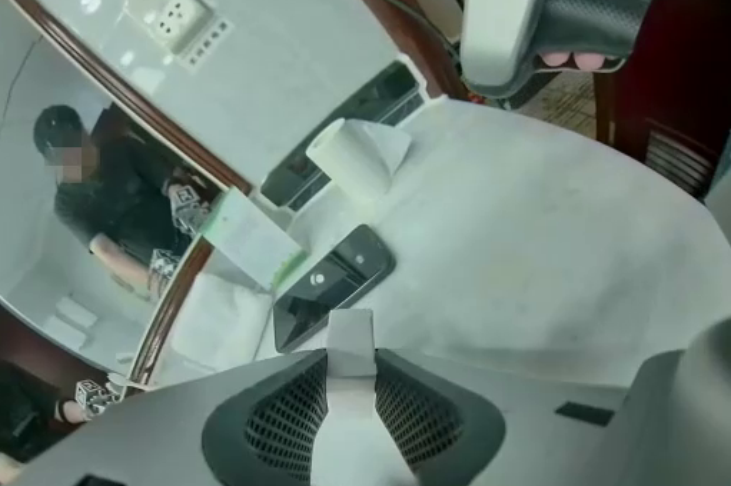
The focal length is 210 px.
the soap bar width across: 2.6 cm
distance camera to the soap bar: 11.5 cm
